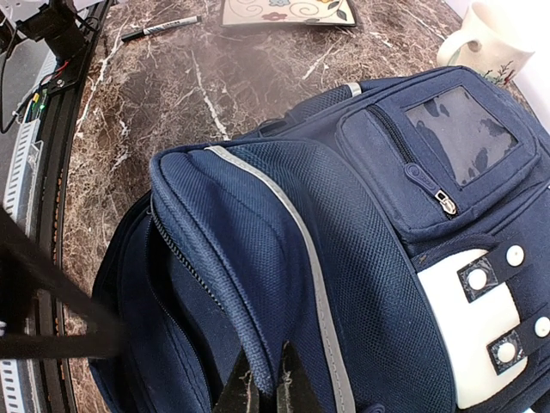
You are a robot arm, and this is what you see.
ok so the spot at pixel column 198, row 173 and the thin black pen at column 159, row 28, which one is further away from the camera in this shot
the thin black pen at column 159, row 28
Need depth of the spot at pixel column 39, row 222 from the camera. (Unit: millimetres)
294 mm
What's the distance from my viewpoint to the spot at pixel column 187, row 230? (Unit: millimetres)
88 mm
